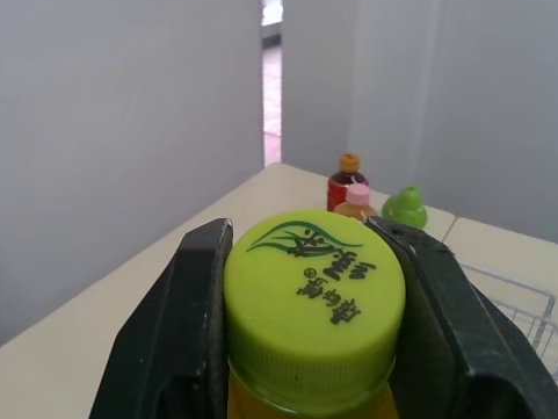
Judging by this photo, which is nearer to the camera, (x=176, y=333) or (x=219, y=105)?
(x=176, y=333)

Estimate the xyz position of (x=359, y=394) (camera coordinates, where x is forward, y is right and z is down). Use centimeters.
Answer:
(7.3, 1.2, 2.9)

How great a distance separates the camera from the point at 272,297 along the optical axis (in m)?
0.074

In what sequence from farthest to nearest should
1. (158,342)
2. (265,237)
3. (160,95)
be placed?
(160,95) → (265,237) → (158,342)

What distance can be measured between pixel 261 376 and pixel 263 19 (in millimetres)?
1095

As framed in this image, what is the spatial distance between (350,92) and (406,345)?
992 millimetres

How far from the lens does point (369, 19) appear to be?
94.1cm

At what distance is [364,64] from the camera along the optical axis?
98.1 centimetres

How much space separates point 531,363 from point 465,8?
1.052 metres

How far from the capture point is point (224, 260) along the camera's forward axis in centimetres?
8.3

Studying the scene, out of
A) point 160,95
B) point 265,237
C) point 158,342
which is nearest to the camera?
point 158,342

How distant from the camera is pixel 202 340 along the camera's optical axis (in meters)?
0.060

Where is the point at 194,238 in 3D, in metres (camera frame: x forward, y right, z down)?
(0.083, -0.015, 0.005)

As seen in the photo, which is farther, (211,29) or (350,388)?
(211,29)

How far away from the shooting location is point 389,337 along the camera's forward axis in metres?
0.071

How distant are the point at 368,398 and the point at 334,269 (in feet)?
0.067

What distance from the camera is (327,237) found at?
85 millimetres

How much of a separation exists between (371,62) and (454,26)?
0.190 m

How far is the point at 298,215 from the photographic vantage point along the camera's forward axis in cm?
9.0

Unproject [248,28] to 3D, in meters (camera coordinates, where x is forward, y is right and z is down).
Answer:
(0.948, -0.063, -0.382)

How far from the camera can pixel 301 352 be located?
0.067 m

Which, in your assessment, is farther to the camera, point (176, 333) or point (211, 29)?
point (211, 29)
